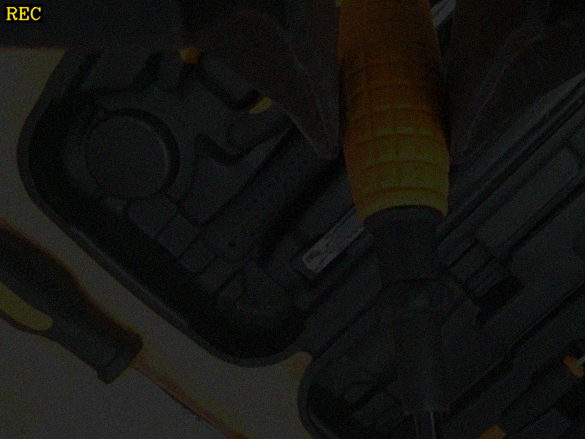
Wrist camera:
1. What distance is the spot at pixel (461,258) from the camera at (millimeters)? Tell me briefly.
Somewhere near 242 mm.
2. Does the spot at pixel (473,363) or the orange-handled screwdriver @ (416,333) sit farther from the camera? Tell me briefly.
The spot at pixel (473,363) is the farther one.
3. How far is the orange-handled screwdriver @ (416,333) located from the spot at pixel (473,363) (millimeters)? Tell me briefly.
Just about 157 mm.
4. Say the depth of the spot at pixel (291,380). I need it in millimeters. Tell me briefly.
Maybe 290 mm.
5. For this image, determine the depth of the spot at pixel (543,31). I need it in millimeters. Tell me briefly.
Somewhere near 66 mm.
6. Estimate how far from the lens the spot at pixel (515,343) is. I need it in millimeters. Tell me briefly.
The camera is 244 mm from the spot at pixel (515,343).
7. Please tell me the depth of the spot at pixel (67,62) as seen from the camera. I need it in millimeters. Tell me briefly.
It's about 224 mm away.
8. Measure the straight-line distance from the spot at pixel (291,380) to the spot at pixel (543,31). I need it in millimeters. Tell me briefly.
~249 mm
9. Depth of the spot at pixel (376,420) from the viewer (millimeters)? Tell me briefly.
I'd estimate 278 mm.
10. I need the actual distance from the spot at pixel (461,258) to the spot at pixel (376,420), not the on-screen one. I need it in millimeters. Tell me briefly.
They're about 95 mm apart.
